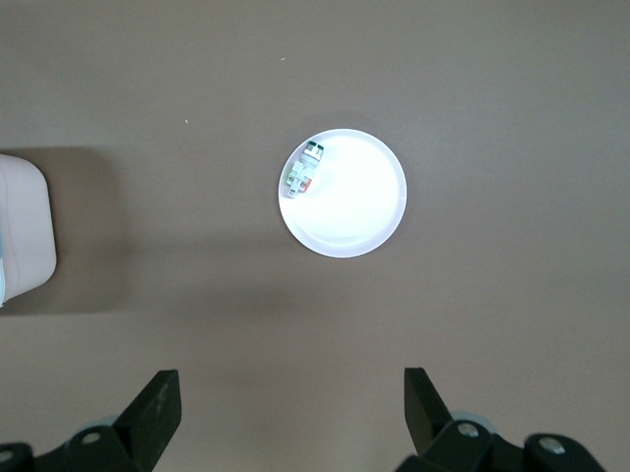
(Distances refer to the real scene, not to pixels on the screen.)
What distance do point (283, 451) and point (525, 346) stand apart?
1.381ft

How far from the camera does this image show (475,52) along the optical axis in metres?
0.536

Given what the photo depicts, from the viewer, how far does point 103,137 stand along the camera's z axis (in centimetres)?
56.5

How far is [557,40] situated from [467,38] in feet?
0.415

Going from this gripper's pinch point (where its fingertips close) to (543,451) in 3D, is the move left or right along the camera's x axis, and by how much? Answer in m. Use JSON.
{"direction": "right", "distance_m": 0.066}

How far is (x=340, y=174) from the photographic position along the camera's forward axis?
22.06 inches

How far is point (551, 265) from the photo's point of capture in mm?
569

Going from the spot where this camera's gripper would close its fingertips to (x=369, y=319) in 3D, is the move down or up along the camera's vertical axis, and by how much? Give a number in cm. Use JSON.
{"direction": "down", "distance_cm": 6.6}

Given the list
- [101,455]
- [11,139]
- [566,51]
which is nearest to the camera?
[101,455]

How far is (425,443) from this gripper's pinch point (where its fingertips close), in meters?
0.064

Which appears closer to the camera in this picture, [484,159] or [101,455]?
[101,455]

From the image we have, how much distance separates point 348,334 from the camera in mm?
592

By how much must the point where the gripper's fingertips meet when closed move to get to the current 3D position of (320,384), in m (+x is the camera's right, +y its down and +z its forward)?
(0.016, 0.174, 0.439)

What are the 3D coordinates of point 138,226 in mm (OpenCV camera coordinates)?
(-274, -17, 580)

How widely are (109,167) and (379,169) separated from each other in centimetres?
40.4

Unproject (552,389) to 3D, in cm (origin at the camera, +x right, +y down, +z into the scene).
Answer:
(37.0, 24.0, 59.3)

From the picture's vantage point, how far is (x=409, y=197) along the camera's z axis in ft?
1.849

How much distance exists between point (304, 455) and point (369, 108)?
0.557 metres

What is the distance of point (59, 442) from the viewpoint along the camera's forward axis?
62.7 cm

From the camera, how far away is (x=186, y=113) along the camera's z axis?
0.558 m

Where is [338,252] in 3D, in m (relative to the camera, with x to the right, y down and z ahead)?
(0.031, 0.022, 0.566)

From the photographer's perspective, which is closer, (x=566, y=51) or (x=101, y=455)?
(x=101, y=455)

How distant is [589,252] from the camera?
22.25 inches

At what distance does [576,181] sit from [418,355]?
34.9 cm

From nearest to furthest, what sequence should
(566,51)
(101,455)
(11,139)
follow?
(101,455)
(566,51)
(11,139)

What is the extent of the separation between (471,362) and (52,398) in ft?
2.222

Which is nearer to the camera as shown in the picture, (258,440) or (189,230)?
(189,230)
